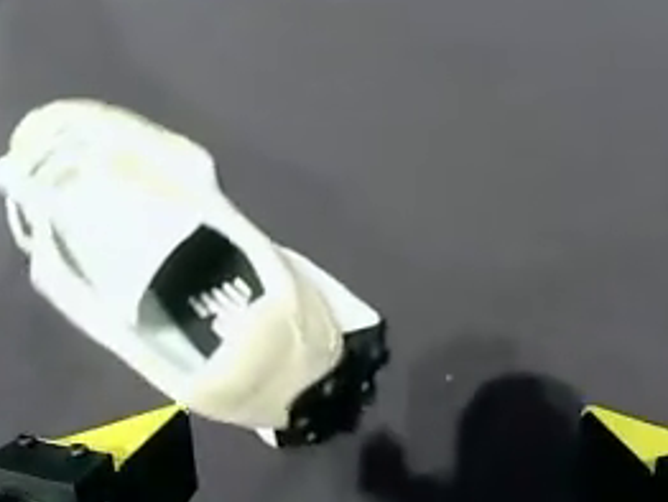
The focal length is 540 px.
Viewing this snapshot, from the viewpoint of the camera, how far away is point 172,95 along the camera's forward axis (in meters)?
0.370

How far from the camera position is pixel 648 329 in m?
0.255

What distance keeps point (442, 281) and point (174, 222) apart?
0.477 feet

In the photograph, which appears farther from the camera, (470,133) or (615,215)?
(470,133)

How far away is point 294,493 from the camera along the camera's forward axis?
0.282 m

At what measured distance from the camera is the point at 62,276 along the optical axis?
23.6 cm

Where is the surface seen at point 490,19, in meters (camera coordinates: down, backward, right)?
(-0.154, -0.322, 0.102)

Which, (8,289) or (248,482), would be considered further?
(8,289)

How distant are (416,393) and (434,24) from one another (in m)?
0.236

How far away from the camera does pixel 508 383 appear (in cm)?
26.9

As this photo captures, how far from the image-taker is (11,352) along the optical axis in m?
0.355

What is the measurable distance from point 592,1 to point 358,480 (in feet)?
1.118

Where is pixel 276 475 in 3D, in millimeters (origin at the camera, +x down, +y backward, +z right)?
(128, -287, -35)

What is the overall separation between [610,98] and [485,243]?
124mm

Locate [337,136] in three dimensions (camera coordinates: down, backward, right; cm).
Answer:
(-7.1, -32.7, 0.2)

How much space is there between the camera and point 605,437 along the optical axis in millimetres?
96

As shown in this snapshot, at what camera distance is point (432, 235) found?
11.74 inches

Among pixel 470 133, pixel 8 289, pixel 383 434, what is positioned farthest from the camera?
pixel 8 289

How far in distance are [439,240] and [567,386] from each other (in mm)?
108

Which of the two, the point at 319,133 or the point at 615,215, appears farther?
the point at 319,133

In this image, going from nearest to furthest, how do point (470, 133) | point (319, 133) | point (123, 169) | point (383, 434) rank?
point (123, 169) → point (383, 434) → point (470, 133) → point (319, 133)

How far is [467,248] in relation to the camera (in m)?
0.292

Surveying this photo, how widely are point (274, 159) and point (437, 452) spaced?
0.658 ft
